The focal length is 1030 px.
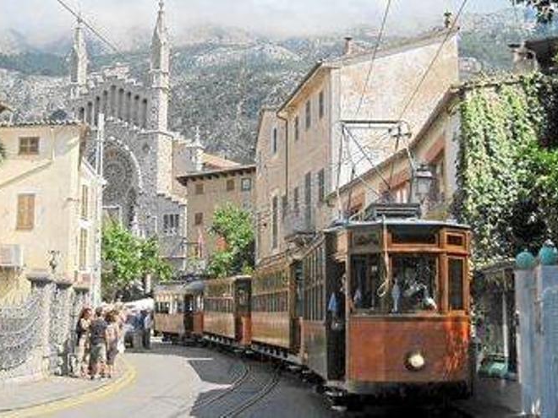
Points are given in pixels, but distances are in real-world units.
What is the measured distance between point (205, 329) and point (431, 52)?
15064 mm

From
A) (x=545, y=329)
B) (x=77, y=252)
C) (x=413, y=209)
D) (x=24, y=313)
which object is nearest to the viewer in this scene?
(x=545, y=329)

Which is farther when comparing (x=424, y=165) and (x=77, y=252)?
(x=77, y=252)

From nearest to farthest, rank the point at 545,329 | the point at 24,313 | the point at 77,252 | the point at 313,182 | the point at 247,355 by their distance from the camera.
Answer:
the point at 545,329
the point at 24,313
the point at 247,355
the point at 313,182
the point at 77,252

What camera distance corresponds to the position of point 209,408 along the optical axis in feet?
59.9

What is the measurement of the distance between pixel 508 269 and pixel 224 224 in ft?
173

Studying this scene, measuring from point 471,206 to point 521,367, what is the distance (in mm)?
7832

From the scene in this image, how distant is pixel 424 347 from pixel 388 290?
0.96 meters

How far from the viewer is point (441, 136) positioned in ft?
84.9

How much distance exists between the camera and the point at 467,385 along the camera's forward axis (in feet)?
49.7

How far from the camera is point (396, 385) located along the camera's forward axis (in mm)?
14755

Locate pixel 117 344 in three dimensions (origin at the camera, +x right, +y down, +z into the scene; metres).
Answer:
(-4.52, 3.82, 28.76)

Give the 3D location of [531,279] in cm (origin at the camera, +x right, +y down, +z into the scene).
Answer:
(359, 100, 1475)

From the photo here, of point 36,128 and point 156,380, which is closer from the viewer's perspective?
point 156,380

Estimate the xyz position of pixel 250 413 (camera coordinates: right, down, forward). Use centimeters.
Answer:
(-48, 347, 1742)

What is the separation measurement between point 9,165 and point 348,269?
33.2m

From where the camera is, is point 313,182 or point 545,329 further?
point 313,182

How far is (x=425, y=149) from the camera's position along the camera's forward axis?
28.1 metres

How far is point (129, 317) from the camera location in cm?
4606

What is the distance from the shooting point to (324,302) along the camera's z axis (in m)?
16.5

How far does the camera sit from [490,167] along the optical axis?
22.8m

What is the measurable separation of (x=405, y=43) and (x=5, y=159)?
18.7m

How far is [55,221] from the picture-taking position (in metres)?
46.5
